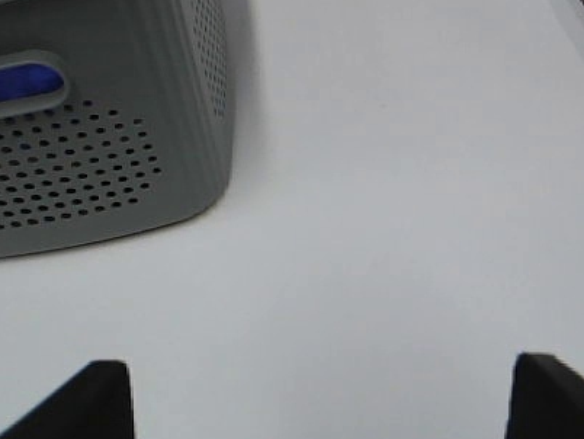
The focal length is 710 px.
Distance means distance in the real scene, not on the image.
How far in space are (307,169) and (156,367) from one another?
0.575 ft

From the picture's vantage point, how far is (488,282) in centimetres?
42.8

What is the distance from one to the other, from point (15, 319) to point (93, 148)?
0.125m

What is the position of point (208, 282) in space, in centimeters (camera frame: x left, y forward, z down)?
(5.3, 45.6, 4.0)

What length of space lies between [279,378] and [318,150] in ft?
0.603

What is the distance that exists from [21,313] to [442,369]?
0.862 ft

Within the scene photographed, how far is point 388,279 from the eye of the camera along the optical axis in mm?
439

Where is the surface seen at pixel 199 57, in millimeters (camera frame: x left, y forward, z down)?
(55, 429, -96)

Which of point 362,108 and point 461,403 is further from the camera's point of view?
point 362,108

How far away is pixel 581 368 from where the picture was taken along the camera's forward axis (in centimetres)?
38.5

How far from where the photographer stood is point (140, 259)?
18.72 inches

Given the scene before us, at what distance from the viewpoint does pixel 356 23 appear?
2.014 ft

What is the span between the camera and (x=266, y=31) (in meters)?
0.624

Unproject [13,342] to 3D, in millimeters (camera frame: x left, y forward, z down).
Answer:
(169, 447, 75)

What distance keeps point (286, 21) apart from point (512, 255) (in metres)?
0.308

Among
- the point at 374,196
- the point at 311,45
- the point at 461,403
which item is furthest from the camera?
the point at 311,45

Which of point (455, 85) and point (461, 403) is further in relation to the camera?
point (455, 85)

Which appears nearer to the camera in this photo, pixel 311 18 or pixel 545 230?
pixel 545 230

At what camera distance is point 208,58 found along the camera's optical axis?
463mm

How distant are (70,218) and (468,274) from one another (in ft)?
0.825

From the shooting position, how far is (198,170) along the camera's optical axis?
45.9 cm

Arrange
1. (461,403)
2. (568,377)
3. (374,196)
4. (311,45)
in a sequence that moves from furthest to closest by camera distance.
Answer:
(311,45), (374,196), (461,403), (568,377)

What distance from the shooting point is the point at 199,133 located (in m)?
0.441
